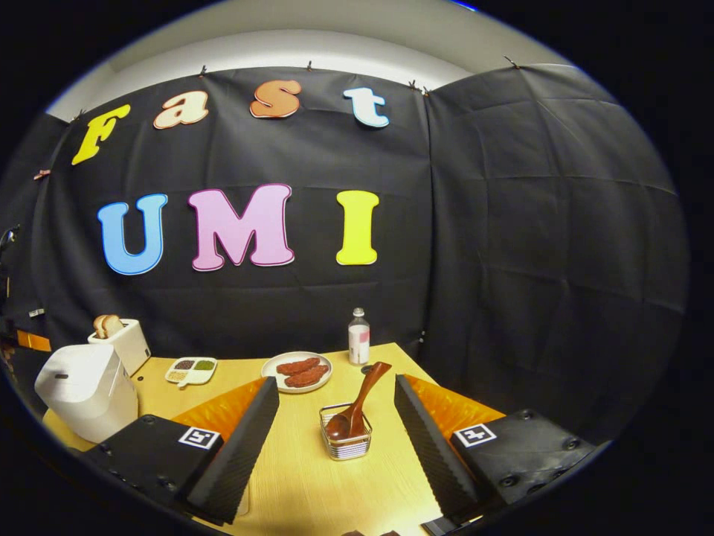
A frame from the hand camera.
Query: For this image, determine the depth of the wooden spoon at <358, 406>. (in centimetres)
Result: 34.1 cm, roughly.
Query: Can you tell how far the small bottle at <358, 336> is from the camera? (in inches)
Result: It's 25.7 in away.
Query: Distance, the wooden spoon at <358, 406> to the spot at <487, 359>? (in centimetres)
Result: 68.8 cm or so.
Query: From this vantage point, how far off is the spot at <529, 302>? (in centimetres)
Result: It's 66.4 cm away.
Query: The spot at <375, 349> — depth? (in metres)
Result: Around 0.773 m.
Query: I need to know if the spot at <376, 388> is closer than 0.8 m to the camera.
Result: Yes
